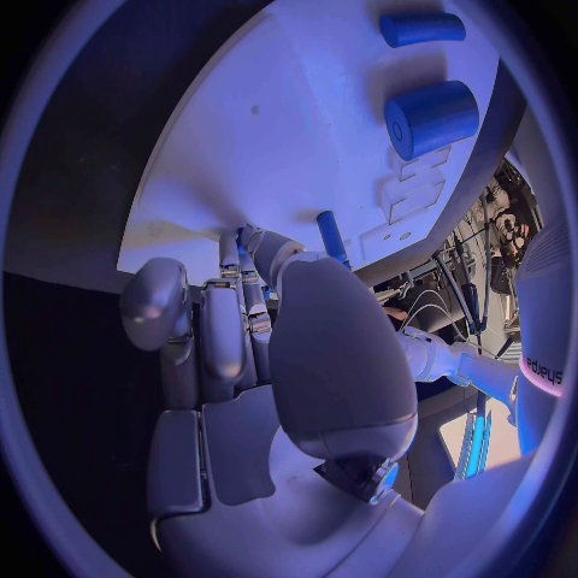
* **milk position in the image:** Not in frame
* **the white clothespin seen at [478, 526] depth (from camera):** Not in the image
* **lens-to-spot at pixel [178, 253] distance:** 15.1 cm
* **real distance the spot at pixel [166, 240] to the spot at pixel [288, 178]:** 12.1 cm
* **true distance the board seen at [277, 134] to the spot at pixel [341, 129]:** 4.2 cm
